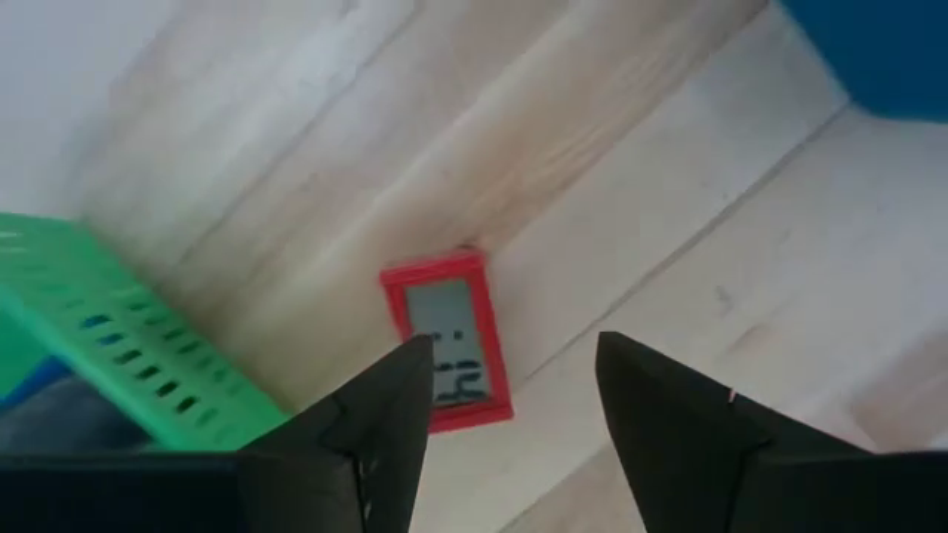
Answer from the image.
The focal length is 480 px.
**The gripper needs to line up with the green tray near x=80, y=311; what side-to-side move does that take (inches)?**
4.9in to the left

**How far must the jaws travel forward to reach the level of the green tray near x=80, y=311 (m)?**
~0.027m

